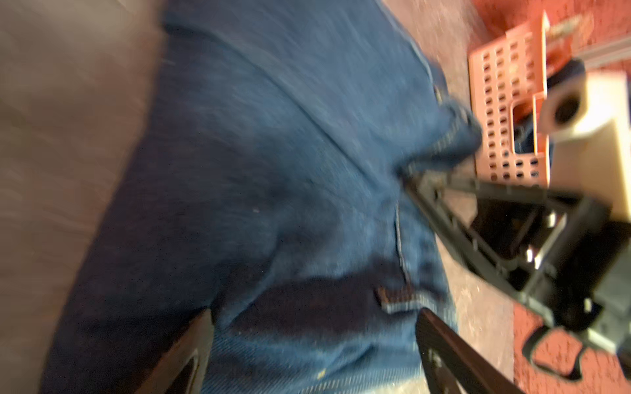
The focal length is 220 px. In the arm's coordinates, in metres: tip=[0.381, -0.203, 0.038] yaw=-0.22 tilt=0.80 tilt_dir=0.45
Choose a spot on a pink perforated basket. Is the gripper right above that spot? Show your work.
Pink perforated basket: pixel (505, 102)
Where the gripper would land: (279, 300)
Offset right in the picture: about 0.347 m
Offset up in the picture: about 0.171 m
Picture right, in the arm's axes = (cos(yaw), sin(yaw)) = (cos(-0.22), sin(-0.22)) = (0.976, -0.218)
Picture up, in the arm's axes = (-sin(yaw), cos(yaw)) = (0.218, 0.976)
Move = offset right * picture right + offset up * picture up = 0.347 * (0.976, -0.218) + 0.171 * (0.218, 0.976) = (0.376, 0.091) m
Goal = tip + move = (0.381, -0.203) + (0.376, 0.091) = (0.757, -0.112) m
Length of the move = sqrt(0.376^2 + 0.091^2) = 0.387 m
Lined up (within 0.02 m)? 0.387 >= 0.02, so no
